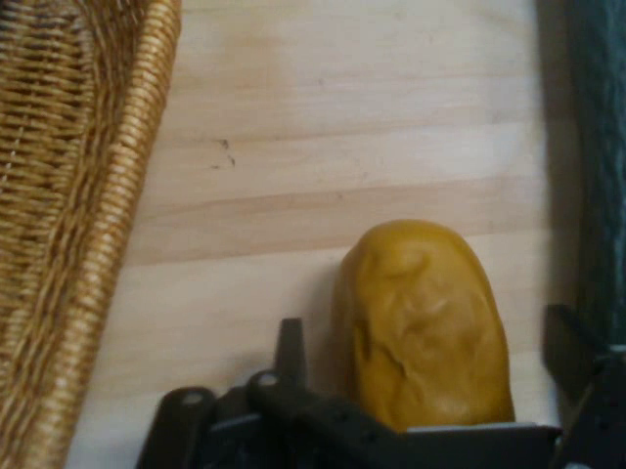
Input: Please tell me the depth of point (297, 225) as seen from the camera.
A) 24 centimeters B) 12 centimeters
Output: A
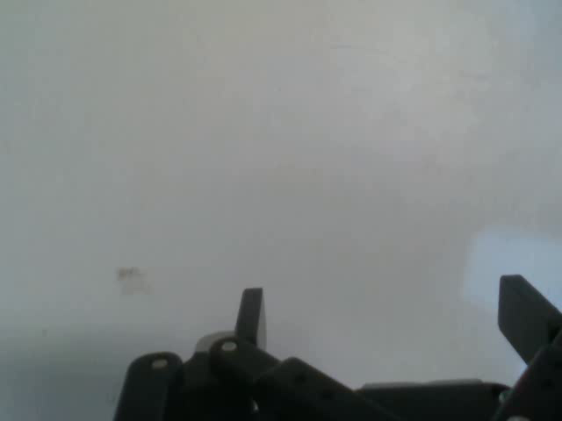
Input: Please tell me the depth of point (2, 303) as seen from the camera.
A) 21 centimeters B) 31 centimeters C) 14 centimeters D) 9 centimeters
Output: B
